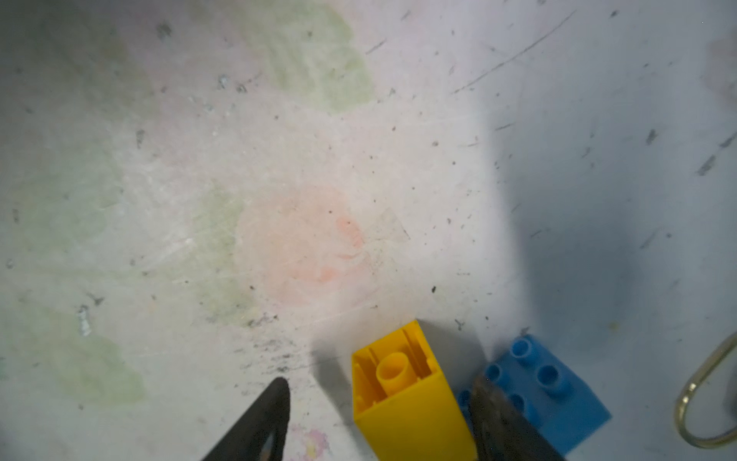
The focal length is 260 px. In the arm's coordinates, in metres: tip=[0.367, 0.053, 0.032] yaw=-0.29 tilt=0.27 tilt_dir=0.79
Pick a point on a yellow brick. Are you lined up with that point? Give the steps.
Yellow brick: pixel (407, 411)
Spot straight below the gripper: (370, 389)
Gap right in the picture: about 0.010 m
Gap up in the picture: about 0.001 m
Picture right, in the arm's axes = (cos(yaw), sin(yaw)) = (cos(-0.29), sin(-0.29)) = (0.958, -0.286)
Picture up, in the arm's axes = (-sin(yaw), cos(yaw)) = (0.286, 0.958)
Move = gap right * picture right + gap up * picture up = 0.010 * (0.958, -0.286) + 0.001 * (0.286, 0.958) = (0.010, -0.002) m
Goal = tip + move = (0.367, 0.053) + (0.010, -0.002) = (0.377, 0.051) m
Length of the move = sqrt(0.010^2 + (-0.002)^2) = 0.010 m
Lined up (within 0.02 m)? 0.010 < 0.02, so yes
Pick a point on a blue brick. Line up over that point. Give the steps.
Blue brick: pixel (559, 398)
Spot straight below the gripper: (370, 389)
Gap right in the picture: about 0.068 m
Gap up in the picture: about -0.003 m
Picture right, in the arm's axes = (cos(yaw), sin(yaw)) = (cos(-0.29), sin(-0.29)) = (0.958, -0.286)
Picture up, in the arm's axes = (-sin(yaw), cos(yaw)) = (0.286, 0.958)
Move = gap right * picture right + gap up * picture up = 0.068 * (0.958, -0.286) + (-0.003) * (0.286, 0.958) = (0.064, -0.022) m
Goal = tip + move = (0.367, 0.053) + (0.064, -0.022) = (0.431, 0.031) m
Length of the move = sqrt(0.064^2 + (-0.022)^2) = 0.068 m
Lined up to begin with (within 0.02 m)? 0.068 >= 0.02, so no
